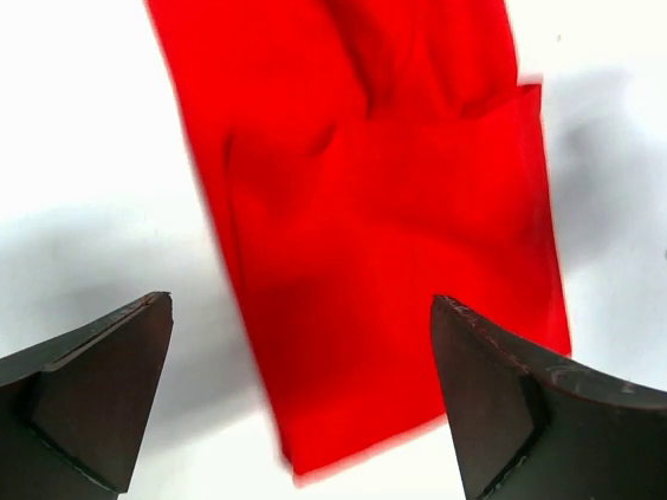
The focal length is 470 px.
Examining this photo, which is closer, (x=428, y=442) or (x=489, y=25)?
(x=489, y=25)

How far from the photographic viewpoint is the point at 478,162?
270 mm

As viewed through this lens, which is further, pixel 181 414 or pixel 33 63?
pixel 181 414

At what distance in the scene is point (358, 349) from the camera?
0.261 metres

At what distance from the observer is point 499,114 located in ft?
0.884

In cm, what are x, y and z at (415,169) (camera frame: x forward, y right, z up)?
(25.3, 4.4, 4.3)

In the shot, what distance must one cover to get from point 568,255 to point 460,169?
0.132 metres

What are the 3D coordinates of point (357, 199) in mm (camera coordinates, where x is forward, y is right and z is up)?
(240, 12, 26)

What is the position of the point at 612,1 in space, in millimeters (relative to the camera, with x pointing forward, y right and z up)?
(309, 182, 163)

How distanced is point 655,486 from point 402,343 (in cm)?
21.6

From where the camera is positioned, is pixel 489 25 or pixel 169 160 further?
pixel 489 25

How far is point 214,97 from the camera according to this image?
207mm

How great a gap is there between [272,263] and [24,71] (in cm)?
13.0

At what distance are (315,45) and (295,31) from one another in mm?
12

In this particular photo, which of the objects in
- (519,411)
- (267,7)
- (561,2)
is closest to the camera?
(519,411)

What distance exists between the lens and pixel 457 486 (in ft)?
1.104

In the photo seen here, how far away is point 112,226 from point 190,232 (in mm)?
34

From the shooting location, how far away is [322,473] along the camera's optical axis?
267mm

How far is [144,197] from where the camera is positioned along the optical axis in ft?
0.668

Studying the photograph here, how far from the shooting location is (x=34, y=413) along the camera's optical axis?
0.255ft

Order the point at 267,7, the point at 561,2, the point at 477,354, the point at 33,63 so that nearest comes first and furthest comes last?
the point at 477,354, the point at 33,63, the point at 267,7, the point at 561,2

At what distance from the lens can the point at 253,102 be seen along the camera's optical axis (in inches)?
8.42

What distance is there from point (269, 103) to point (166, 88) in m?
0.046
